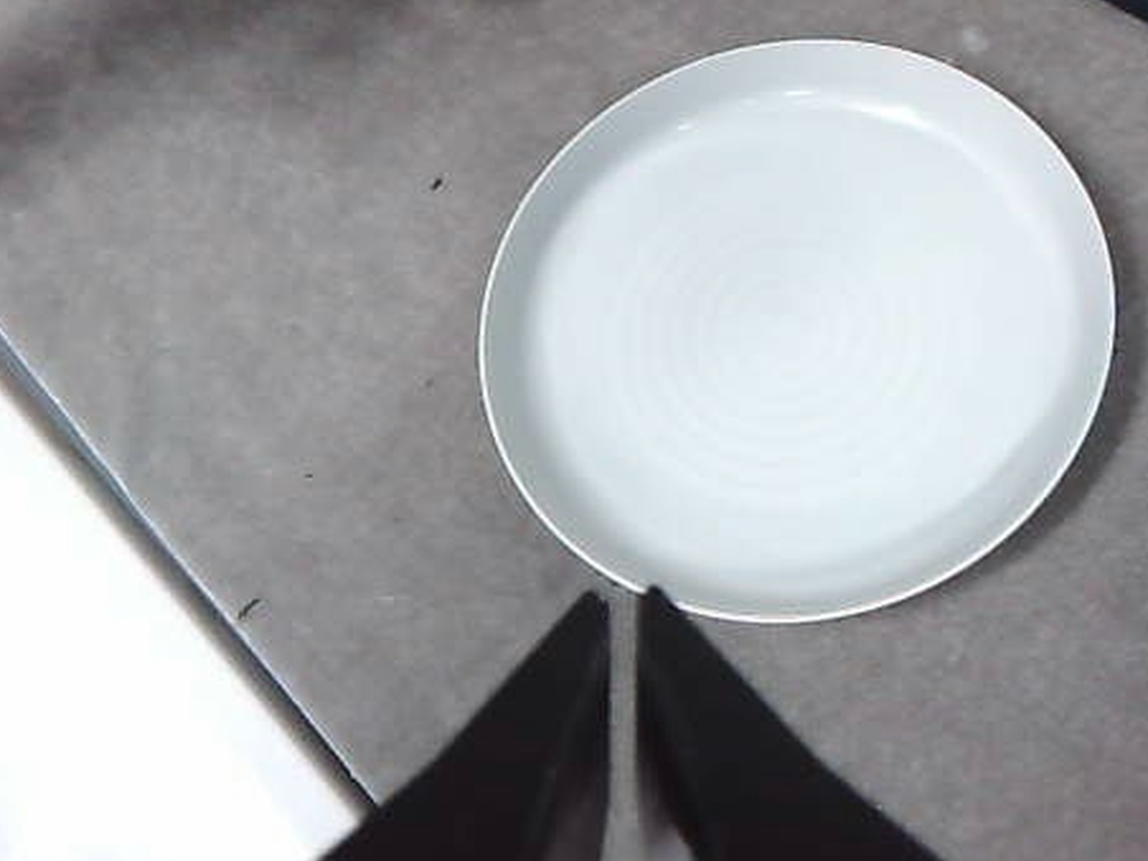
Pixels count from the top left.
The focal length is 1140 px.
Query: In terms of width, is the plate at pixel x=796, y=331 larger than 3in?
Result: Yes.
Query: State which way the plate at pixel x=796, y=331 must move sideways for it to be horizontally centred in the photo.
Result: Left.
